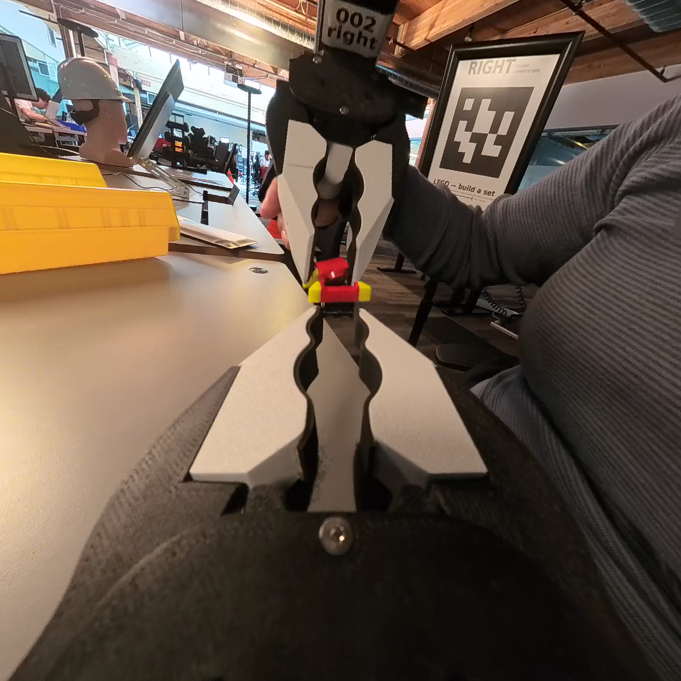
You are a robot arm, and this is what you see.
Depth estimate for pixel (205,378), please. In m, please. 0.251m
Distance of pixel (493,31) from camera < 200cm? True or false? false
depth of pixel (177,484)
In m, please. 0.061m
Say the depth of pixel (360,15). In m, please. 0.167m
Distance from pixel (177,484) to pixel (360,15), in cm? 24.9cm
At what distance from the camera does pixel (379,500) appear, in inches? 7.2in
